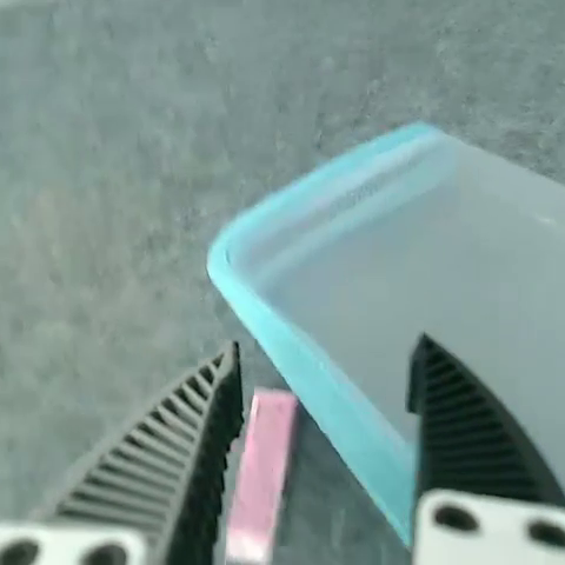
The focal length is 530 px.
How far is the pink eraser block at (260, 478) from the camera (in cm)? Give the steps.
True span ≈ 1.7 cm
Edges: (238, 474), (285, 483)
Span in pixels = √((285 - 238)² + (483 - 474)²) = 48 px
Distance = focal length × true span / span in pixels = 530 × 1.7 / 48 = 18.8 cm
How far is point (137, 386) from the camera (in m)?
0.217
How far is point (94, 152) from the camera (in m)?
0.272
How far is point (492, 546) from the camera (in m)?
0.070
